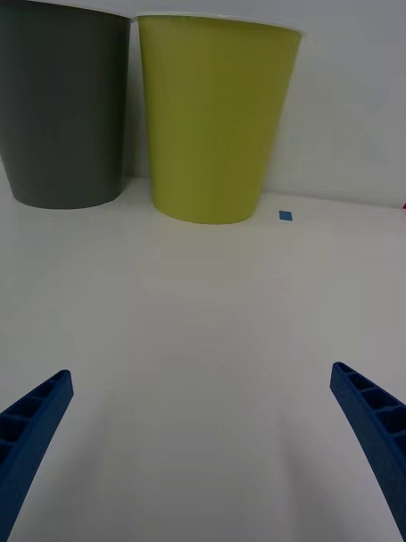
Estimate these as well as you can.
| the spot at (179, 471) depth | 19 cm |
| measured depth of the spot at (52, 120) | 41 cm |
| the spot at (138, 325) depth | 29 cm |
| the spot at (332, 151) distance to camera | 58 cm |
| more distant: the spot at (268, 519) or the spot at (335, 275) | the spot at (335, 275) |
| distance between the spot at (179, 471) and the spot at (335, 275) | 28 cm |
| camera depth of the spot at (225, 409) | 22 cm |
